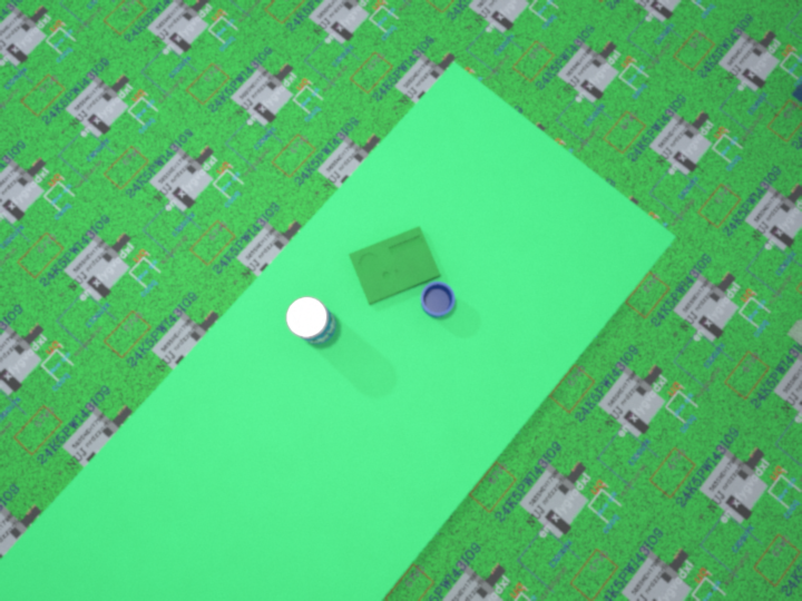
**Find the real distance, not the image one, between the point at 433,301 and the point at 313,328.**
Roughly 23.2 centimeters.

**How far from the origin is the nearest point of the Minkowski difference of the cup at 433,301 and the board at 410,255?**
Roughly 1.3 centimeters.

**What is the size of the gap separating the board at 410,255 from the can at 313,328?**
Roughly 6.4 centimeters.

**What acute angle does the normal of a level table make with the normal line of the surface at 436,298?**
Roughly 0 degrees.

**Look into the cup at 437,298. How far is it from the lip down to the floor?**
Roughly 4.0 centimeters.

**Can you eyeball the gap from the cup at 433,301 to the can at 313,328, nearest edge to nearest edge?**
Roughly 15.0 centimeters.

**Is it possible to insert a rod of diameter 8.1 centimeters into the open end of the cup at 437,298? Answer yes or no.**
No.

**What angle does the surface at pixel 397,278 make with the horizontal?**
Roughly 1 degree.

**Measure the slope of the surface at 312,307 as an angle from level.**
Roughly 1 degree.

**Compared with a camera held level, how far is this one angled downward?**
Roughly 81 degrees.

